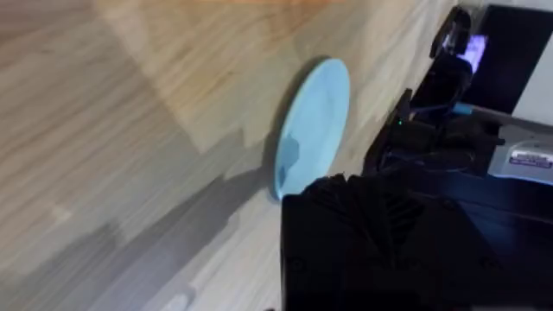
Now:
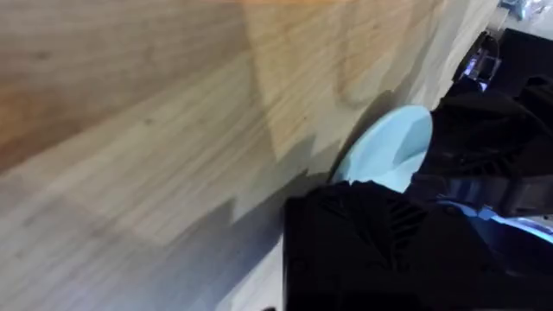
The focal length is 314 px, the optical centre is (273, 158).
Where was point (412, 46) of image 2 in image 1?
[357, 17]
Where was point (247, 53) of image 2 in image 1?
[135, 0]
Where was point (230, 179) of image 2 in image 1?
[154, 118]
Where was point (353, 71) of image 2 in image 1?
[279, 33]
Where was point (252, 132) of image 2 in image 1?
[166, 76]
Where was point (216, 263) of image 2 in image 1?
[165, 205]
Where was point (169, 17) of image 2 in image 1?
out of view
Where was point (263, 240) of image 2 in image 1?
[220, 195]
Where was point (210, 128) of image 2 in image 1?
[114, 63]
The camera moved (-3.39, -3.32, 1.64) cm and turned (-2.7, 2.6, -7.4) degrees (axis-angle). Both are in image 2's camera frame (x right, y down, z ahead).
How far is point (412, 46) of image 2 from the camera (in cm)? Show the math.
Same point in image 1: (357, 17)
Lens distortion: small
Corrected for the turn = (357, 17) rotated by (2.7, -2.6, 7.4) degrees = (362, 12)
Parallax in x = 362 - 412 = -50 px
Pixels from centre = 362 - 273 = 89 px
Depth = (focal length * move right - pixels from centre * move ahead) / parallax = (314 * (-3.39) - 89 * 1.64) / (-50) = (-1064.46 - 145.96) / (-50) = -1210.42 / (-50) = 24.2 cm
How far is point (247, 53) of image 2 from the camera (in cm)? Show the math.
Same point in image 1: (135, 0)
Lens distortion: small
Corrected for the turn = (135, 0) rotated by (2.7, -2.6, 7.4) degrees = (137, -41)
Parallax in x = 137 - 247 = -110 px
Pixels from centre = 137 - 273 = -136 px
Depth = (focal length * move right - pixels from centre * move ahead) / parallax = (314 * (-3.39) - (-136) * 1.64) / (-110) = (-1064.46 - (-223.04)) / (-110) = -841.42 / (-110) = 7.6 cm
